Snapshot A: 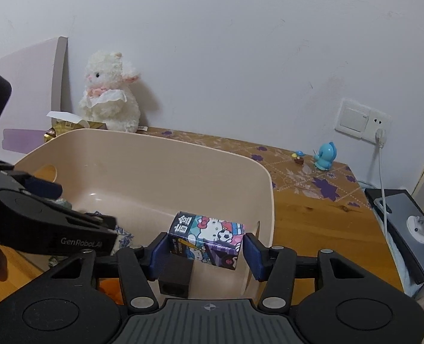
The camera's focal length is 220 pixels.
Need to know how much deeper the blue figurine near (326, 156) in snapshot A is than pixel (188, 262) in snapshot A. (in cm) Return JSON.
{"estimate_cm": 25.1}
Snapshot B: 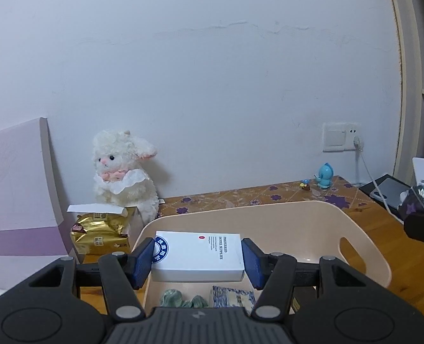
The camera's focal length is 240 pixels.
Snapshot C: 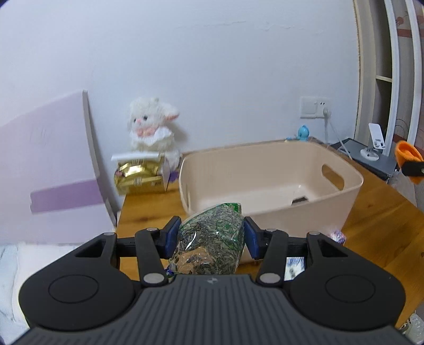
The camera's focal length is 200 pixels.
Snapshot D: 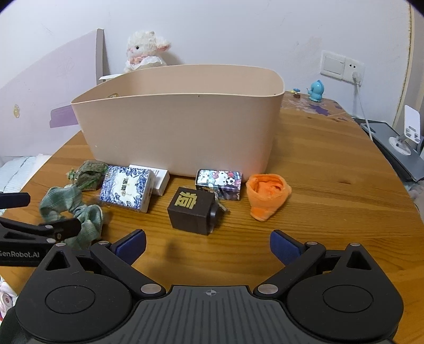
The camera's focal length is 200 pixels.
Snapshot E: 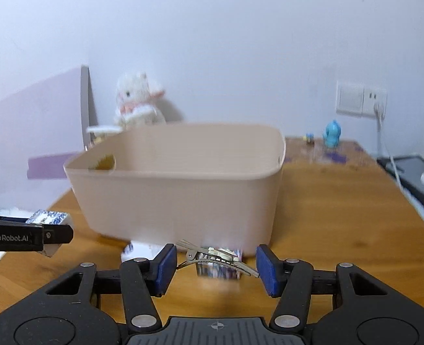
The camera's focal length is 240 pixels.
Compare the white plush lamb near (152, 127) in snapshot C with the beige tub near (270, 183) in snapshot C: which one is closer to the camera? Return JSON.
{"estimate": "beige tub"}
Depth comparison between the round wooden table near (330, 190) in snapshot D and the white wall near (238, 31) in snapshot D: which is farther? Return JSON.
{"estimate": "white wall"}
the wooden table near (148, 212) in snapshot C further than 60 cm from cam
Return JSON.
{"estimate": false}
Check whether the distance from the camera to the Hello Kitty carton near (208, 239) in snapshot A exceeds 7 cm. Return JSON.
{"estimate": true}
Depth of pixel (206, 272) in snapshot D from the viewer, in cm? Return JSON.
{"estimate_cm": 16.0}
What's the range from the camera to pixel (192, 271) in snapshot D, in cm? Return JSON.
{"estimate_cm": 16.1}
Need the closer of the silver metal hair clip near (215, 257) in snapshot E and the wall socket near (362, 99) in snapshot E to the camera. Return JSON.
{"estimate": "silver metal hair clip"}
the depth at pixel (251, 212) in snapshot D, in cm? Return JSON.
{"estimate_cm": 20.2}
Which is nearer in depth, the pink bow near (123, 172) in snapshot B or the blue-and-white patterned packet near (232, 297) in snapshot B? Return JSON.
{"estimate": "blue-and-white patterned packet"}
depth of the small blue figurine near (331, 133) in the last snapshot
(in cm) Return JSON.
{"estimate_cm": 59.8}
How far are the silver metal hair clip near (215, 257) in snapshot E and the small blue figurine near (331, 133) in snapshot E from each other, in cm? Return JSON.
{"estimate_cm": 51.0}
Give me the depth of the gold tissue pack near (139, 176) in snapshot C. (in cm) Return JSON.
{"estimate_cm": 47.4}
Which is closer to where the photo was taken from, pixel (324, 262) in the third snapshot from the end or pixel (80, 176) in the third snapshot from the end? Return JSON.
{"estimate": "pixel (324, 262) in the third snapshot from the end"}
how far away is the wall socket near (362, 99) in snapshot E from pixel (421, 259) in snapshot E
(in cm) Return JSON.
{"estimate_cm": 52.4}
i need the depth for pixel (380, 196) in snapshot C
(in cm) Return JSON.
{"estimate_cm": 38.1}
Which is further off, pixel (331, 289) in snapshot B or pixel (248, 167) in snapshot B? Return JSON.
{"estimate": "pixel (248, 167) in snapshot B"}
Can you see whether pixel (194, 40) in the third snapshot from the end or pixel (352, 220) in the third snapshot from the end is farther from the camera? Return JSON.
{"estimate": "pixel (194, 40) in the third snapshot from the end"}
